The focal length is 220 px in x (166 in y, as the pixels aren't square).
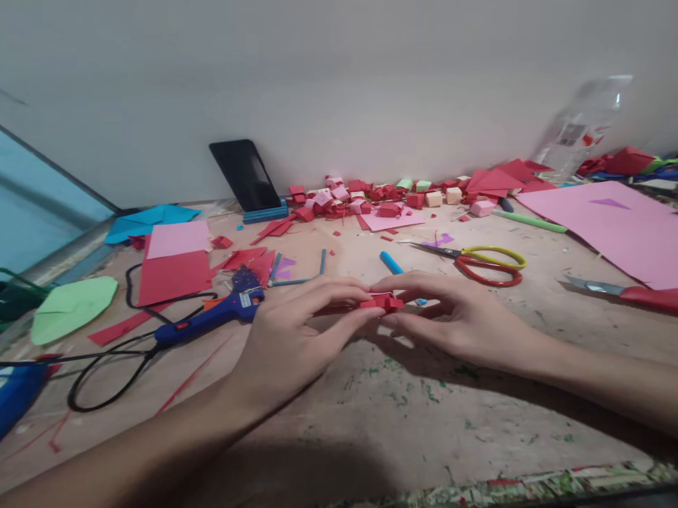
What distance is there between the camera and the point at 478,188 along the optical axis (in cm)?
41.3

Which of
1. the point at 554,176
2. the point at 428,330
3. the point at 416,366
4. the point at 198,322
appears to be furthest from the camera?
the point at 554,176

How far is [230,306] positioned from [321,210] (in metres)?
0.272

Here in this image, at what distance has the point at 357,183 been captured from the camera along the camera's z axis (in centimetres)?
47.3

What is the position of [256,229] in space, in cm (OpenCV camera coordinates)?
(-15.7, -6.5, 46.2)

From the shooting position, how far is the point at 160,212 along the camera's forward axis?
51.8 centimetres

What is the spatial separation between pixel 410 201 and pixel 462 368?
36.8cm

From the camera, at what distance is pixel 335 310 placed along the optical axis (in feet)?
0.769

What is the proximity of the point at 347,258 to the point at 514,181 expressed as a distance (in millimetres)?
410

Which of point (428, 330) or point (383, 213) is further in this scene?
point (383, 213)

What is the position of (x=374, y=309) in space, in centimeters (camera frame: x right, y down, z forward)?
(3.1, 6.4, 18.9)

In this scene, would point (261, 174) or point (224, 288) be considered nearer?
point (224, 288)

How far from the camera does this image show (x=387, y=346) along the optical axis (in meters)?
0.229

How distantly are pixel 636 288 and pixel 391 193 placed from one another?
0.402 metres

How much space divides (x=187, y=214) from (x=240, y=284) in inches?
13.28

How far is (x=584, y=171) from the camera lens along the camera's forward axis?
425 mm

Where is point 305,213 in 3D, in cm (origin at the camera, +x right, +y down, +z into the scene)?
(-6.2, -10.6, 44.6)

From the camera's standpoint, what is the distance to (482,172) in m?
0.418

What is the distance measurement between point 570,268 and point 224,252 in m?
0.527

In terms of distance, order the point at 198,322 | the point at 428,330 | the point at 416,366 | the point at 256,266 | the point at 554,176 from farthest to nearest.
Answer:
the point at 554,176
the point at 256,266
the point at 198,322
the point at 416,366
the point at 428,330

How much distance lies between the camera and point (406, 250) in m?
0.337

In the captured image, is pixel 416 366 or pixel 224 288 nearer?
pixel 416 366

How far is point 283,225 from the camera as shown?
0.451 metres
